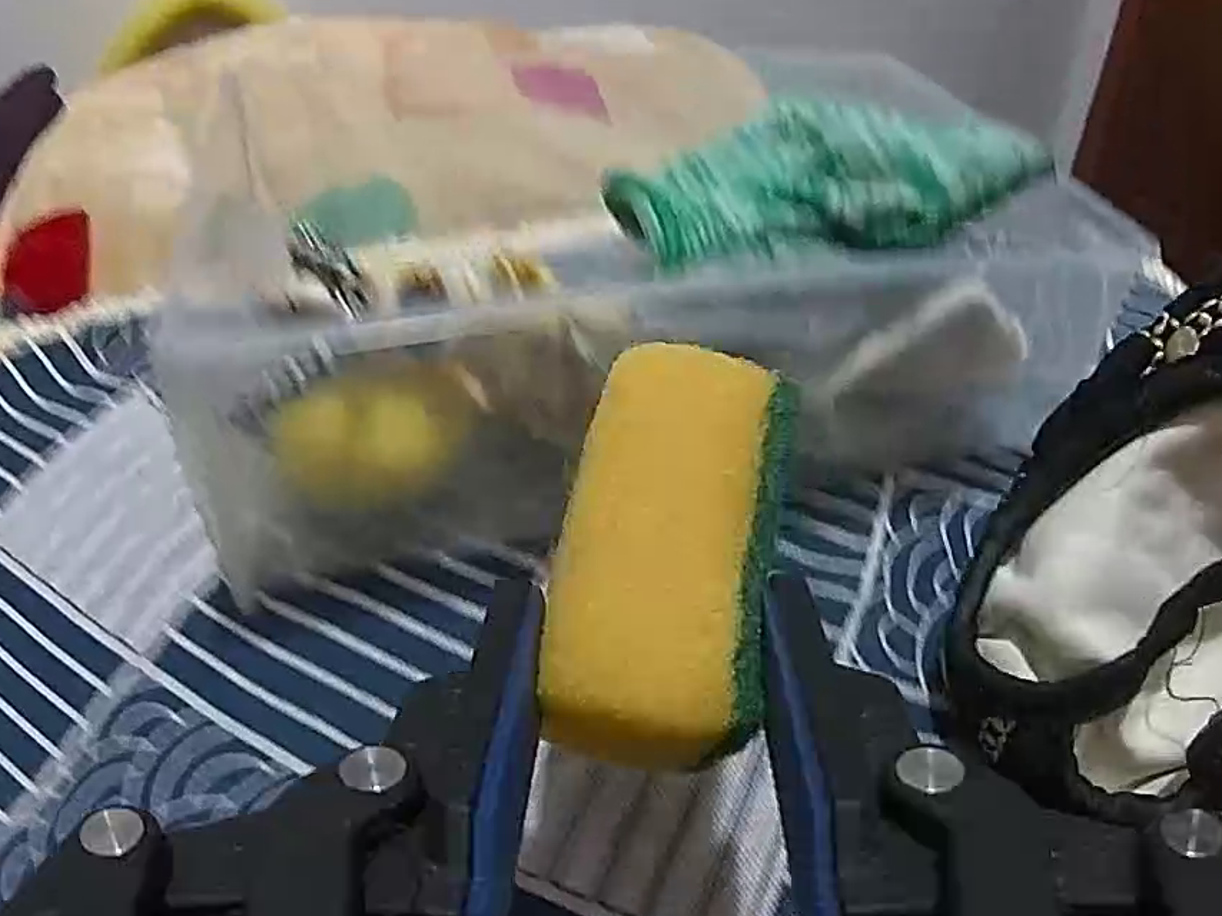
Input: Camera directions only: what left/right, up/down and forward/back move takes the yellow ball at pixel (371, 442) to the black-trimmed white fabric pouch at pixel (1166, 604)? I need it in inches.
Output: 6.4 to the right / 1.3 down / 0.7 back
Input: Check this for me: is the yellow sponge at pixel (666, 540) wider than 2 in?
Output: no
Input: Which way, up or down in the image, would the green knitted cloth at pixel (816, 171) have to slide to end up at the black-trimmed white fabric pouch at pixel (1166, 604)?
Output: down
Input: The yellow sponge at pixel (666, 540) is fixed in place; which horizontal direction should the black-trimmed white fabric pouch at pixel (1166, 604) be shifted to reach it?
Output: left
Input: From the yellow sponge at pixel (666, 540) to the green knitted cloth at pixel (816, 171): what is the 3D move in camera-relative left/right, up/down and forward/back? I need it in inches.
Output: 1.5 to the right / 2.9 up / 3.9 forward
